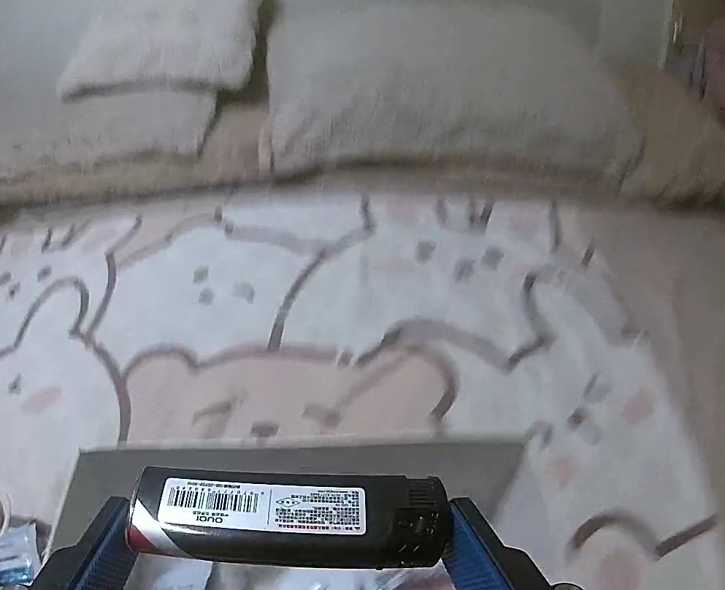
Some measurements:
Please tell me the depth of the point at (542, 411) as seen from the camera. 14.8 in
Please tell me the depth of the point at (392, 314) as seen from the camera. 18.4 in
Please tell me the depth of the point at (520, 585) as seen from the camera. 2.8 in
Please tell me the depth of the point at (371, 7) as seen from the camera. 31.6 in
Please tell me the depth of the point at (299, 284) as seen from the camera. 19.8 in
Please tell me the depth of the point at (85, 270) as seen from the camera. 20.7 in
